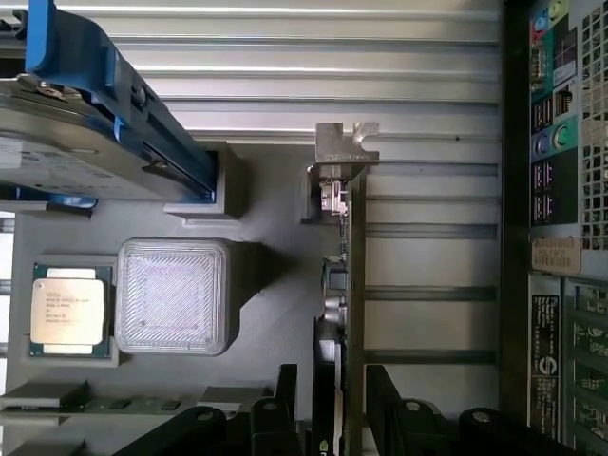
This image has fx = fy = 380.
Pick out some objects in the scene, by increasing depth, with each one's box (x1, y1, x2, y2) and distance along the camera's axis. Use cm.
clear plastic box: [115, 238, 258, 356]; 8.9 cm
CPU processor: [29, 264, 112, 358]; 21.5 cm

